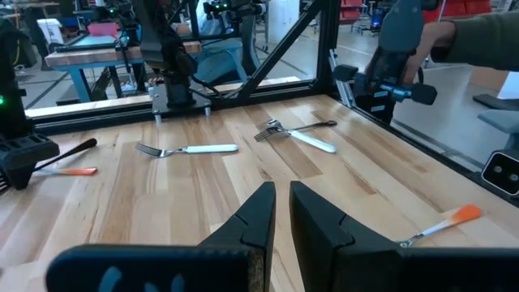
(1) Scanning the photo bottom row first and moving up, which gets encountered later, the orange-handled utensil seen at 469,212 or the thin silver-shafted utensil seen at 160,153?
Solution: The thin silver-shafted utensil
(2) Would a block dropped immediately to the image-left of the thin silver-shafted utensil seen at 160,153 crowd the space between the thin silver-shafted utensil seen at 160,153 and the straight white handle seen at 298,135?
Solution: No
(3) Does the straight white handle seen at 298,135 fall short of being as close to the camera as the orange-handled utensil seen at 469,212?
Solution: Yes
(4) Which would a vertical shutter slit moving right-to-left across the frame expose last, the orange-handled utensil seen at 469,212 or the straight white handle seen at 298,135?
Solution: The straight white handle
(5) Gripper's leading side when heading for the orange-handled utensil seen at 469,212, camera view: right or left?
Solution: Right
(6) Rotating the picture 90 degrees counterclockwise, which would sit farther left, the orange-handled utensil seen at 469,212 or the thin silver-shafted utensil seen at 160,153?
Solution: The thin silver-shafted utensil
